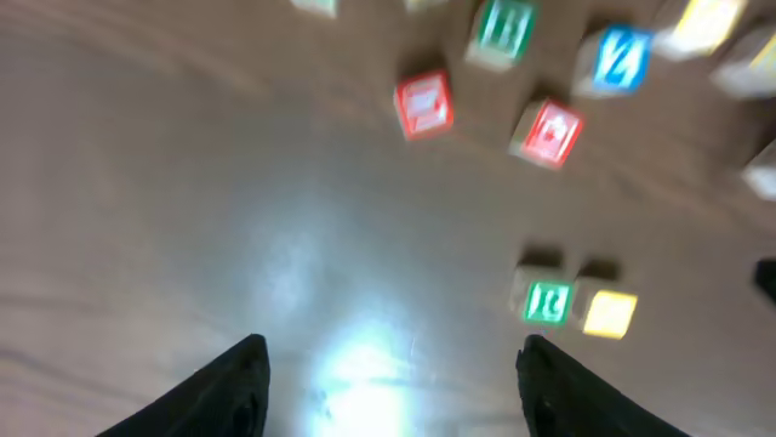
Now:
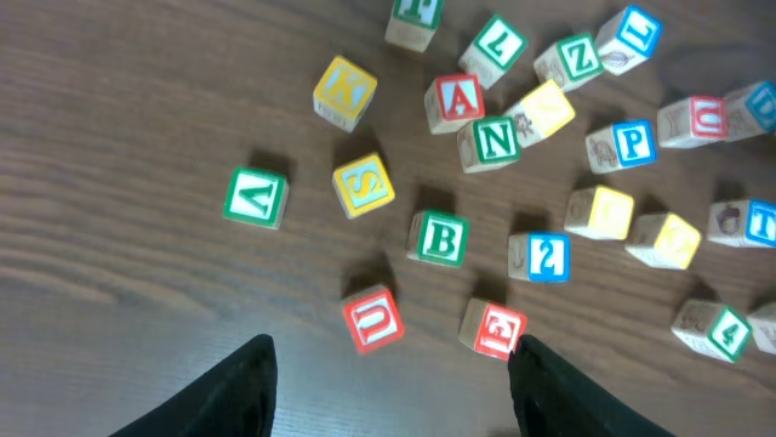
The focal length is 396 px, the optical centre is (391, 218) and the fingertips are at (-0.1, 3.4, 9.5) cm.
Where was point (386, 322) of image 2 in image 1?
[436, 109]
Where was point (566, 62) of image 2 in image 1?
out of view
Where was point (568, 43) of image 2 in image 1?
out of view
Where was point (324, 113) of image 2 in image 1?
out of view
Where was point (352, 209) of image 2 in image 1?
out of view
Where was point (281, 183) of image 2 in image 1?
out of view
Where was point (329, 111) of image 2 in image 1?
out of view
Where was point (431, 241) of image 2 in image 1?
[494, 26]
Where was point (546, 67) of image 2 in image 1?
out of view
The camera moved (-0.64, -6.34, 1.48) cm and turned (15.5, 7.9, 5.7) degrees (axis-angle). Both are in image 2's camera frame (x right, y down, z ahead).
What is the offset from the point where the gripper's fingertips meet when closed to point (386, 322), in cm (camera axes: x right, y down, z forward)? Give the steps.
Same point in image 1: (436, 109)
Lens distortion: small
Corrected for the turn = (436, 109) rotated by (-15.5, -7.9, -5.7) degrees = (375, 218)
Disparity in y = 218 - 322 = -104 px
Pixels from centre = 218 - 218 = 0 px
Depth = (focal length * move down - pixels from centre * move ahead) / disparity = (396 * (-6.34) - 0 * 1.48) / (-104) = (-2510.64 - 0) / (-104) = -2510.64 / (-104) = 24.1 cm
Right of the camera = (x - centre x) * depth / focal length = (386 - 391) * 24.1 / 396 = -0.3 cm
Down from the camera = (y - centre y) * depth / focal length = (322 - 218) * 24.1 / 396 = 6.3 cm
From the fingertips = (right, down, depth) - fingertips = (-0.3, 6.3, 24.1) - (-0.1, 3.4, 9.5) = (-0.2, 2.9, 14.6) cm
Between the fingers? no
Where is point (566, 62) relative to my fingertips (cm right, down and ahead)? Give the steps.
Same point in image 1: out of view, so can't triangulate
Depth by eye: about 26.9 cm
Right of the camera: about 12.1 cm
Down from the camera: about -10.7 cm
From the fingertips = (right, down, depth) - fingertips = (12.1, -10.7, 26.9) - (-0.1, 3.4, 9.5) = (12.2, -14.1, 17.4) cm
Between the fingers? no
